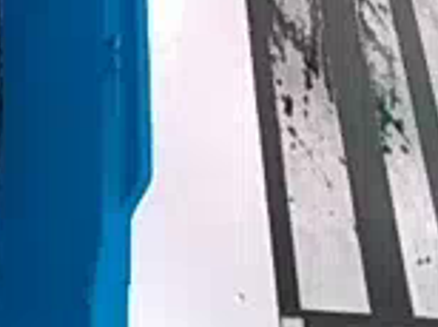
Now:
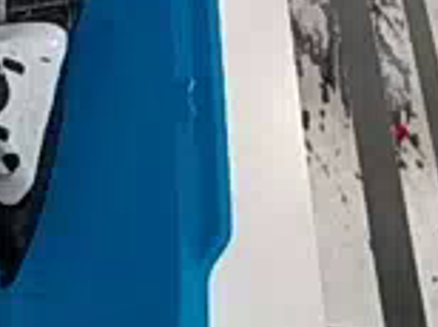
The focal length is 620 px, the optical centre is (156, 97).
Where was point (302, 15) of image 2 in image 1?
[284, 2]
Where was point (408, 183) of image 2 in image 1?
[393, 168]
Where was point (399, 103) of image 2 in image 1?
[384, 89]
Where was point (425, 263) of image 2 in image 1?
[410, 245]
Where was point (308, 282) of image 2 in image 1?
[256, 243]
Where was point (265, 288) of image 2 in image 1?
[211, 247]
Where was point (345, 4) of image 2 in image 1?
out of view
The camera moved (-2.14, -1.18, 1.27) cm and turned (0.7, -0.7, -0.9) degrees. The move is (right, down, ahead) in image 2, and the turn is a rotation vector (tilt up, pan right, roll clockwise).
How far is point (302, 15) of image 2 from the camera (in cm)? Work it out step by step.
Same point in image 1: (284, 2)
Lens distortion: small
Without the rotation = (284, 2) rotated by (-0.7, 0.7, 0.9) degrees = (293, 12)
Shift in x = 293 - 302 = -9 px, too small to triangulate
Depth by eye ≈ 202.3 cm
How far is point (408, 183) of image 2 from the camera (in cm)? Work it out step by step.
Same point in image 1: (393, 168)
Lens distortion: small
Without the rotation = (393, 168) rotated by (-0.7, 0.7, 0.9) degrees = (401, 180)
Shift in x = 401 - 408 = -7 px, too small to triangulate
Depth by eye ≈ 216.6 cm
